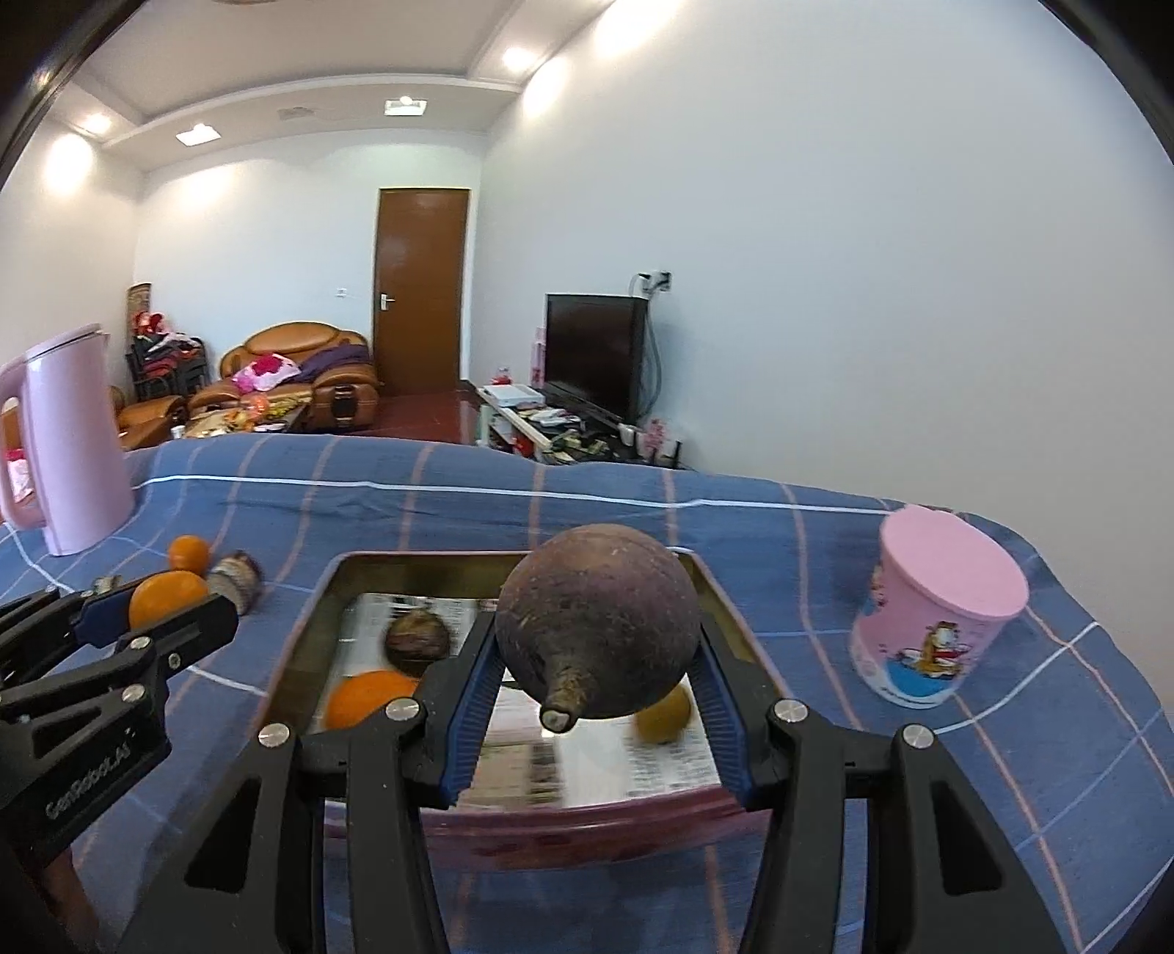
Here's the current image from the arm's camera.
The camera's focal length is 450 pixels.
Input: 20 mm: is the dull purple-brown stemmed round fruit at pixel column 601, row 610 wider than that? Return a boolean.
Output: true
